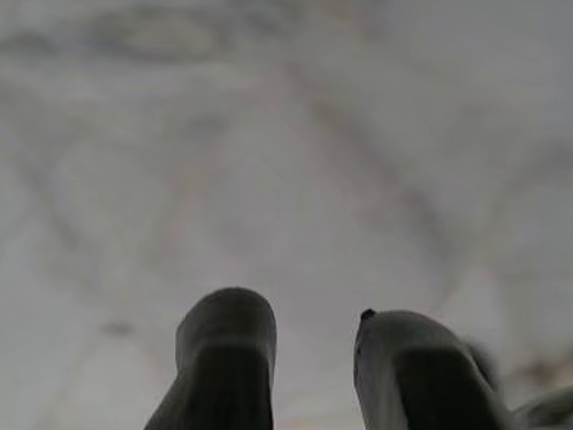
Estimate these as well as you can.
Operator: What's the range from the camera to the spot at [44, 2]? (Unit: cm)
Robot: 80.6 cm
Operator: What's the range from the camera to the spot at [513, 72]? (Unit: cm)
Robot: 74.4 cm
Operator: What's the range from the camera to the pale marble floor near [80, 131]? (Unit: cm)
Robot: 76.4 cm
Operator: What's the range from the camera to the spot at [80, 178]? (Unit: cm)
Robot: 74.7 cm
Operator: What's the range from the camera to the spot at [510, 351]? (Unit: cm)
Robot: 63.5 cm
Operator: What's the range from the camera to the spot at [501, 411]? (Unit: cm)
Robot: 6.9 cm
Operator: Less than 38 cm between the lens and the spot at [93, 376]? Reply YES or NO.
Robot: NO
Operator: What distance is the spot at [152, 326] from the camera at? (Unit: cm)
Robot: 67.8 cm
